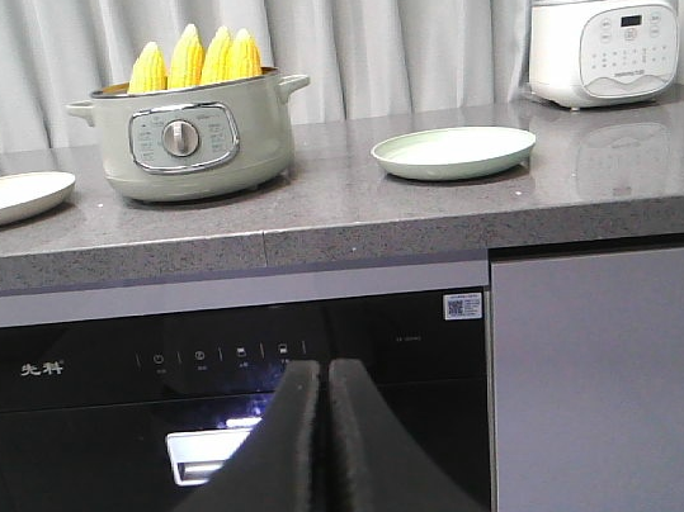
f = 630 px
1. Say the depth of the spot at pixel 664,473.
741 millimetres
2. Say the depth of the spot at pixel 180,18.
1151 millimetres
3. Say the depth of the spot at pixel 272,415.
94 millimetres
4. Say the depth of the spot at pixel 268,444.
85 millimetres
